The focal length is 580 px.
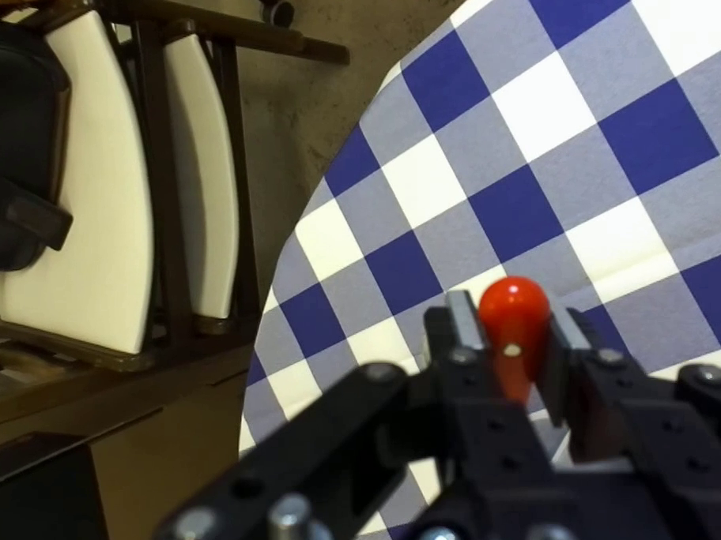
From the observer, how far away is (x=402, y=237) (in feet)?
1.213

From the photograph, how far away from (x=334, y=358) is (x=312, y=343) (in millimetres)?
21

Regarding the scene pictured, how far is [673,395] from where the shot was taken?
0.118 metres

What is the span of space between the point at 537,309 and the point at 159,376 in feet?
3.268

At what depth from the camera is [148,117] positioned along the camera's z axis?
92.0 centimetres

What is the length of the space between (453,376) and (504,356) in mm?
45

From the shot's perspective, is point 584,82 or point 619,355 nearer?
point 619,355

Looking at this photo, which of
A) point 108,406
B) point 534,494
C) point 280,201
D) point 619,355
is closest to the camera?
point 534,494

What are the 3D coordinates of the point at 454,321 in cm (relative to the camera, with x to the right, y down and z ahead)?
(2.4, 1.3, 14.8)

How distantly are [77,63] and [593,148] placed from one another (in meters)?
0.788

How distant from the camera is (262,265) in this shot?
1620mm

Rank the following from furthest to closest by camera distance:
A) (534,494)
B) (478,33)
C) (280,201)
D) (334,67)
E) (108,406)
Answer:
(280,201), (334,67), (108,406), (478,33), (534,494)

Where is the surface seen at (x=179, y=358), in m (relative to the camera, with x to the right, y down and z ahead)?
(-0.282, 0.139, 0.926)

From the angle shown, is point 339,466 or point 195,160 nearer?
point 339,466

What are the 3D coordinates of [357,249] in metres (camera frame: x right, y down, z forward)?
(-0.002, -0.014, 0.389)

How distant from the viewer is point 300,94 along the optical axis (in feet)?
4.832

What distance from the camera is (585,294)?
1.024ft

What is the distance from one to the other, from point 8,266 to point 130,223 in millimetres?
313

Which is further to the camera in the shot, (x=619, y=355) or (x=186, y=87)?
(x=186, y=87)

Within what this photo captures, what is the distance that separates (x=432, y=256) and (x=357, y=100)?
3.603 ft

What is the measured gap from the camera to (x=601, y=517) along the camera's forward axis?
0.081 m

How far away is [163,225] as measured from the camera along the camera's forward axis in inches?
35.66

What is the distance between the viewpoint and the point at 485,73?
325 millimetres
